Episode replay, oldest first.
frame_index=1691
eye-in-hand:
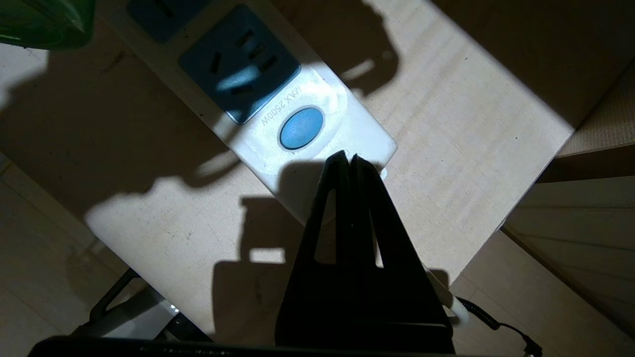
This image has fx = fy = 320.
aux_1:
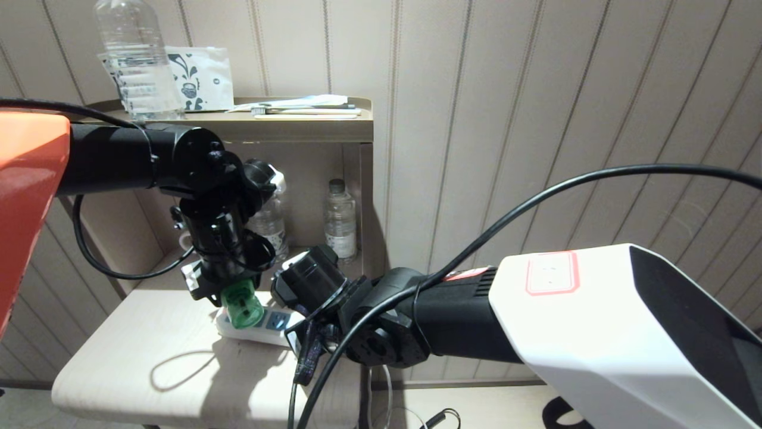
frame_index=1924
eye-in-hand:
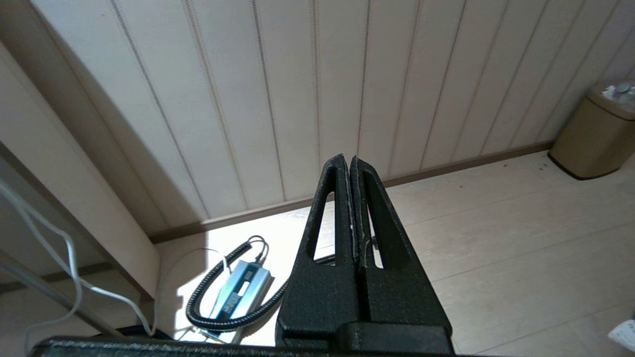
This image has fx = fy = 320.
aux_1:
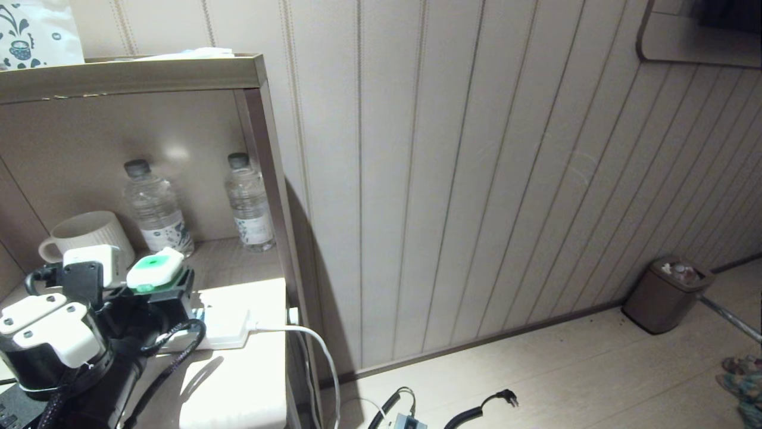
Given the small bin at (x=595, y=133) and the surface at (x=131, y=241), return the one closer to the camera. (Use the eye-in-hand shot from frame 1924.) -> The surface at (x=131, y=241) is closer to the camera.
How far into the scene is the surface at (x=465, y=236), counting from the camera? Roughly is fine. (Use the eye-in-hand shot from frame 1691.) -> That's 18 centimeters.
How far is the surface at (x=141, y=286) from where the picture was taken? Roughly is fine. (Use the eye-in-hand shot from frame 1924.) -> Estimated at 78 centimeters.
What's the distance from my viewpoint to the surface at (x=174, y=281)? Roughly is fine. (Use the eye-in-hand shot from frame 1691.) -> It's 17 centimeters away.
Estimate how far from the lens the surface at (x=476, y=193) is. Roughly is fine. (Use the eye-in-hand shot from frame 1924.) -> That's 97 centimeters.
